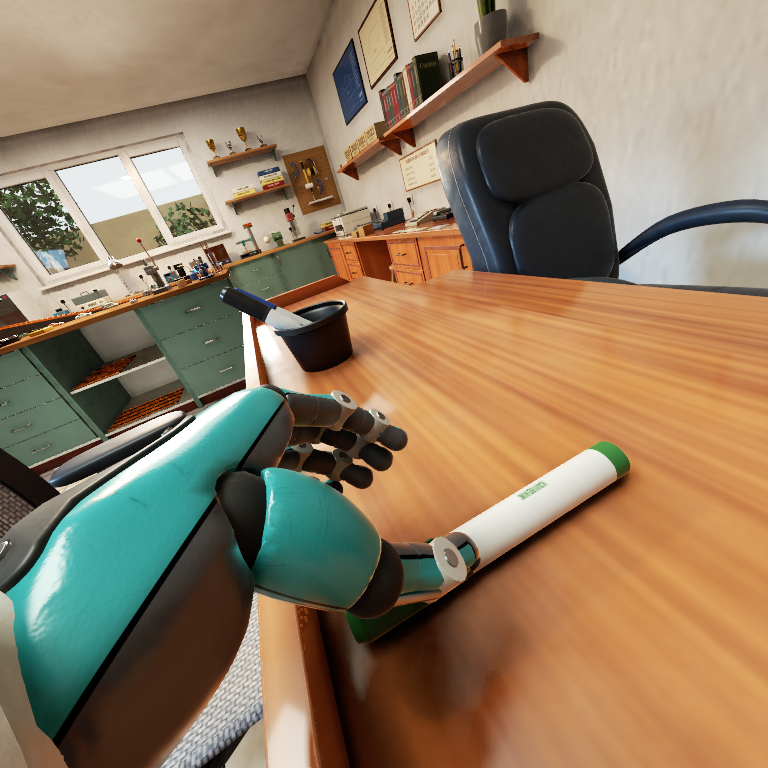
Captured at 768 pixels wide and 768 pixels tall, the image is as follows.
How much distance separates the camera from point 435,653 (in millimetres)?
114

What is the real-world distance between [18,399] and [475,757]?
3.08 meters

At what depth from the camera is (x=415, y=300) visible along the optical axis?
49.7cm

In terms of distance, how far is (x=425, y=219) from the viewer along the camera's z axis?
2.27 meters

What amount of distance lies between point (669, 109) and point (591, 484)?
176.8cm

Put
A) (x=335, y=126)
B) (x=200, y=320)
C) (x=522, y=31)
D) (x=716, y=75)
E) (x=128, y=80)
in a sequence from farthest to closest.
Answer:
1. (x=335, y=126)
2. (x=128, y=80)
3. (x=200, y=320)
4. (x=522, y=31)
5. (x=716, y=75)

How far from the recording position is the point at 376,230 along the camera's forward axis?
121.46 inches

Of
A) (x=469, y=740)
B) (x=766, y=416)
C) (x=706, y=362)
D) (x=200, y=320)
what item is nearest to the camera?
(x=469, y=740)

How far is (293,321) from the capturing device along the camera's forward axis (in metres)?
0.35

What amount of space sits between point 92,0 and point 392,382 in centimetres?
355.1

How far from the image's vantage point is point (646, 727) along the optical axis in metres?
0.09

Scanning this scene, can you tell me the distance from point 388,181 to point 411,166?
55.2 cm

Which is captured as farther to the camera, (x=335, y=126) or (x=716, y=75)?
(x=335, y=126)

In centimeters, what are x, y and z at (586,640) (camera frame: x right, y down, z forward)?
(6.6, 8.4, 10.6)

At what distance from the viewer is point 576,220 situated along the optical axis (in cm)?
88.7

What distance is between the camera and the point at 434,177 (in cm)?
255.4

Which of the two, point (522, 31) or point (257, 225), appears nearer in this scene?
point (522, 31)

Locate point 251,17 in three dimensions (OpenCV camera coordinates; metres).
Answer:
(-1.097, -3.035, 2.690)

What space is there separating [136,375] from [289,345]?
3295 millimetres

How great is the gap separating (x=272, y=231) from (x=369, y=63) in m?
2.30

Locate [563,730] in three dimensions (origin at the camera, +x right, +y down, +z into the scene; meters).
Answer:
(0.050, 0.097, 0.091)

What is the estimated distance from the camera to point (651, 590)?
113mm
